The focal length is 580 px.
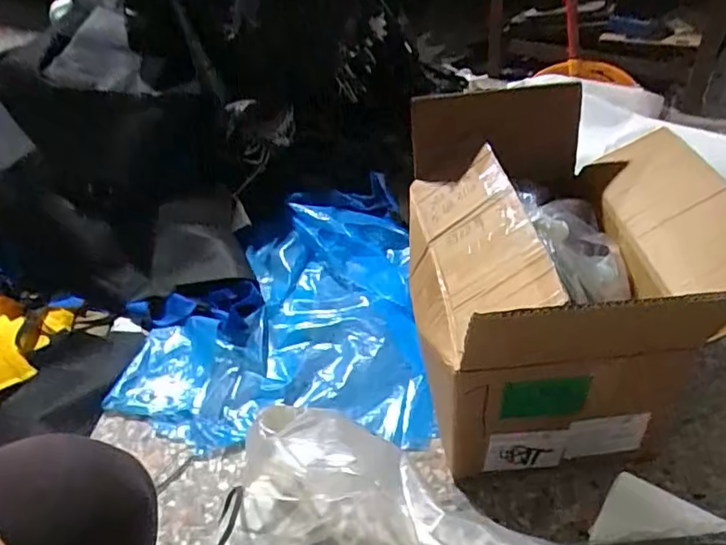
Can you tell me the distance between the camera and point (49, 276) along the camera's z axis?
3.416ft

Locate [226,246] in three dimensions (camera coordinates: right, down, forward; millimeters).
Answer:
(-241, -45, 1043)

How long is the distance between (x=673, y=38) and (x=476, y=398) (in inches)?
56.90

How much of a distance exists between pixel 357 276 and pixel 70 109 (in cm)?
60.5

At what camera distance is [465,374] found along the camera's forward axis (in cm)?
57.1

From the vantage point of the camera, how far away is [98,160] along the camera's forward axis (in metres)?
1.090

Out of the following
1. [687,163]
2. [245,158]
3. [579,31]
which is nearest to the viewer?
[687,163]

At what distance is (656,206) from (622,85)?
824 mm

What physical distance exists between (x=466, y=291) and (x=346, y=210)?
507 mm

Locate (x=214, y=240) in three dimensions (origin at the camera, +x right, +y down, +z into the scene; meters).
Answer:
(-0.262, -0.057, 1.044)

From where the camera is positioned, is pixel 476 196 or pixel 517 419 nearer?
pixel 517 419

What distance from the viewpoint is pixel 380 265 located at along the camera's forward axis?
39.58 inches

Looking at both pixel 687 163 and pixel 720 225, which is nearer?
pixel 720 225

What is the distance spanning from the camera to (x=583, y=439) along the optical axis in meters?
0.638

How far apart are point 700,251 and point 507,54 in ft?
4.326

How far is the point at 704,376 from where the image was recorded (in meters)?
0.775

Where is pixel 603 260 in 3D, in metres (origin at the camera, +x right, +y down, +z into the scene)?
(0.307, -0.015, 0.719)

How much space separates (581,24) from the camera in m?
1.593

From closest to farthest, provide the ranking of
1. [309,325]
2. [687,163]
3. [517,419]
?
1. [517,419]
2. [687,163]
3. [309,325]

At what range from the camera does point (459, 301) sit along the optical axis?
64.6 centimetres

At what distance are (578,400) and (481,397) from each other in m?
0.106

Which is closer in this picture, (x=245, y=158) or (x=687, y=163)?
(x=687, y=163)

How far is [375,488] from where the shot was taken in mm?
448
